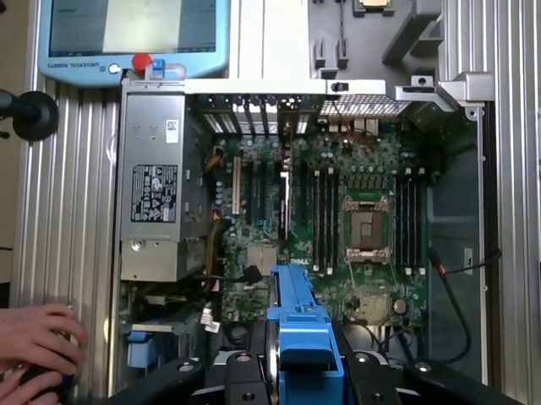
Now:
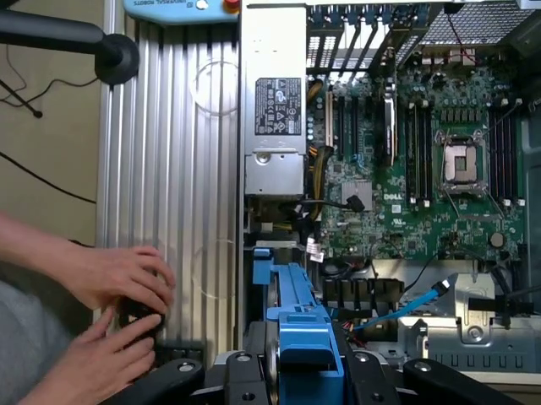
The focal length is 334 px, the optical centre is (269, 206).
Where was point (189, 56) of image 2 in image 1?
[108, 115]
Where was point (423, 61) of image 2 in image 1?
[331, 128]
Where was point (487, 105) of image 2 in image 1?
[393, 172]
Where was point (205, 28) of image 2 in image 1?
hidden
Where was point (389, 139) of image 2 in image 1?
[283, 213]
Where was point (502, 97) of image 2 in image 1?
[407, 165]
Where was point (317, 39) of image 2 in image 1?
[211, 115]
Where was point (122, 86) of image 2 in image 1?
[41, 142]
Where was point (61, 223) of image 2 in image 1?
hidden
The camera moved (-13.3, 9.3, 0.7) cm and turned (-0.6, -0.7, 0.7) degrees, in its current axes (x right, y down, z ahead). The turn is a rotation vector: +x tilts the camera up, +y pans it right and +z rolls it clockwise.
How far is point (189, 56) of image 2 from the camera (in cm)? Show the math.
In image 1: (108, 115)
Lens distortion: small
With the camera's turn undone = (108, 115) rotated by (0.6, 0.7, -0.7) degrees = (111, 114)
Disparity in x = 111 - 189 = -78 px
Pixels from centre = 111 - 269 = -158 px
Depth = (focal length * move right - pixels from centre * move ahead) / disparity = (334 * (-13.3) - (-158) * 0.7) / (-78) = (-4442.2 - (-110.6)) / (-78) = -4331.6 / (-78) = 55.5 cm
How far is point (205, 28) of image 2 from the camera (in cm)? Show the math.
In image 1: hidden, so can't triangulate
Depth by eye ≈ 54.7 cm
